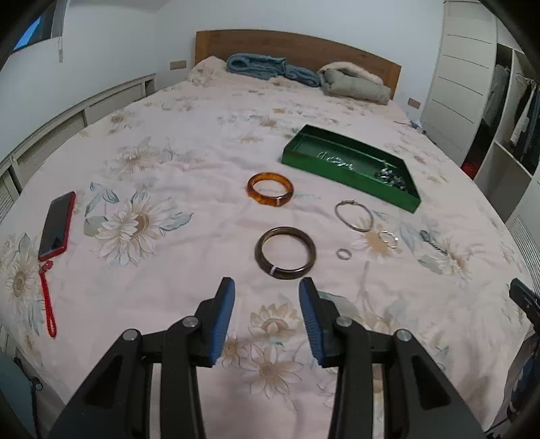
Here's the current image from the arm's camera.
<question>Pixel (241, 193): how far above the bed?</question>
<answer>Around 0.0 cm</answer>
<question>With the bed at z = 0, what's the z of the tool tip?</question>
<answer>Around 8.8 cm</answer>
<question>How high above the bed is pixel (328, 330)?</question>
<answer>Around 12.7 cm</answer>
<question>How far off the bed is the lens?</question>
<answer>Around 20.7 cm</answer>
